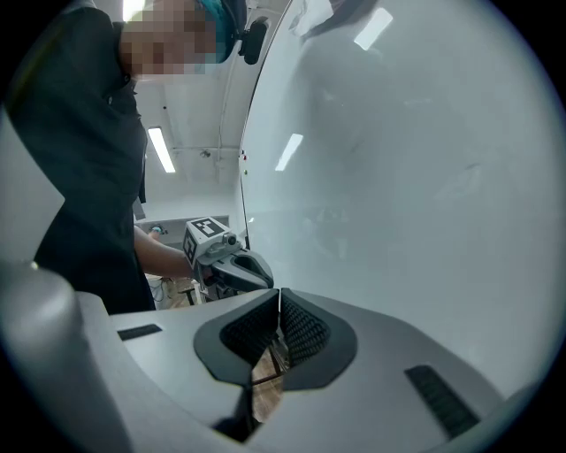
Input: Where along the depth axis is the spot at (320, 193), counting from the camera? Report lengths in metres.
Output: Estimated at 0.179 metres.
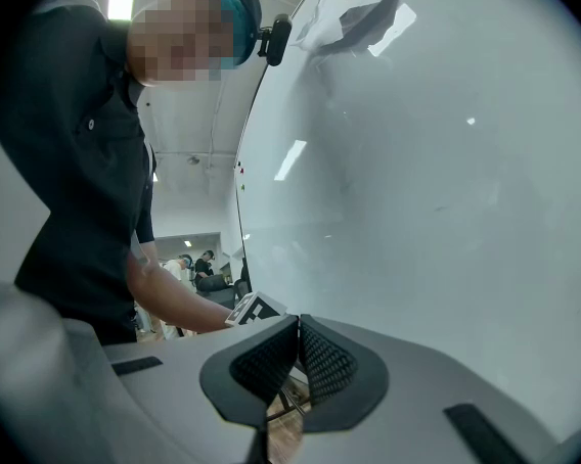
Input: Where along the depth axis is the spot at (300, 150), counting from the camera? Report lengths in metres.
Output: Estimated at 0.257 metres.
